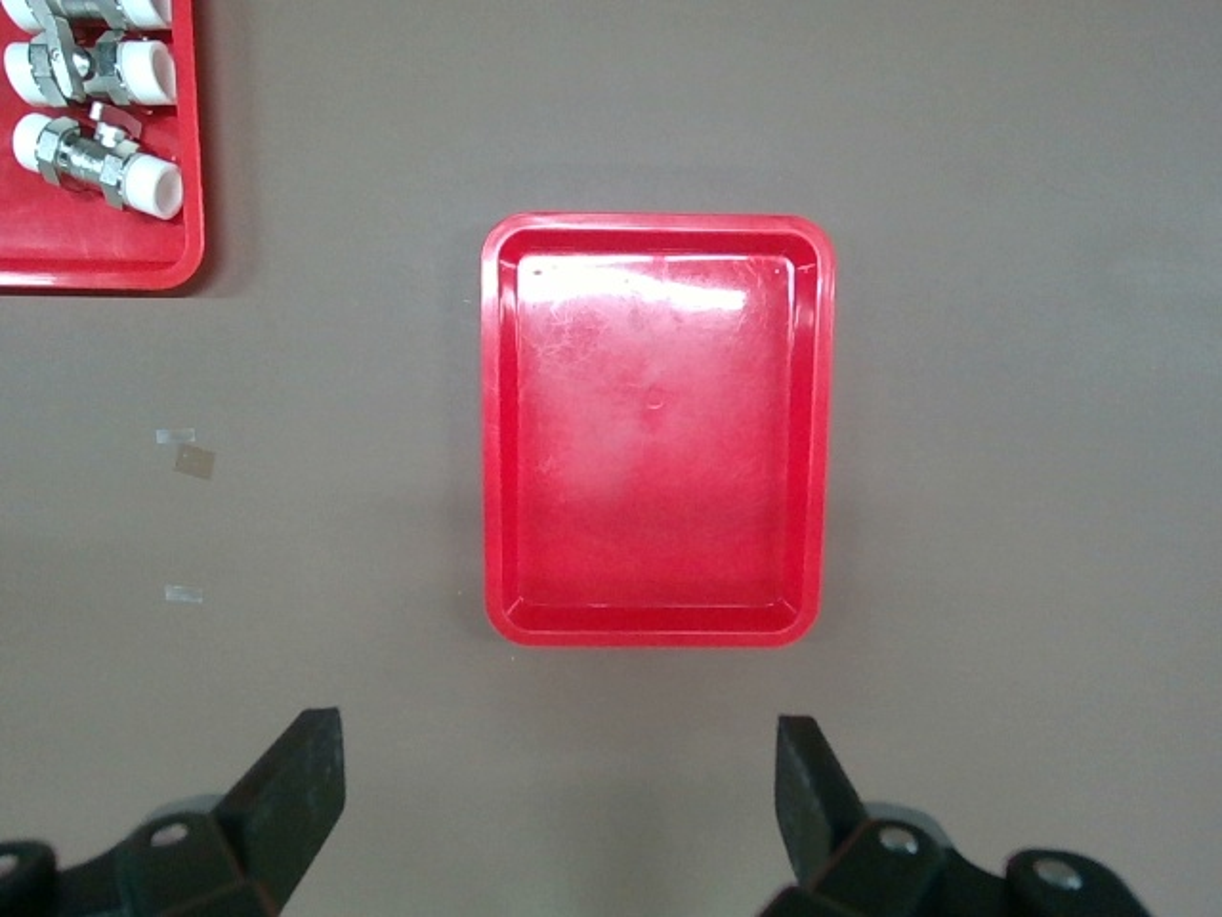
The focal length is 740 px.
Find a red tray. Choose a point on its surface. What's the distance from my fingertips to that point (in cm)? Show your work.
Where the fingertips would meet: at (567, 730), depth: about 16.4 cm
Red tray: at (655, 430), depth: about 59.2 cm
Forward = object depth - fingertip depth = 59.2 - 16.4 = 42.8 cm
Right of the fingertips: about 4.3 cm
Down from the fingertips: about -8.4 cm
Distance = sqrt(forward^2 + right^2 + down^2) = sqrt(42.8^2 + 4.3^2 + (-8.4)^2) = 43.8 cm
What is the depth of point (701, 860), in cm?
64.3
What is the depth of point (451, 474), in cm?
59.6
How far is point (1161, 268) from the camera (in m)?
0.579
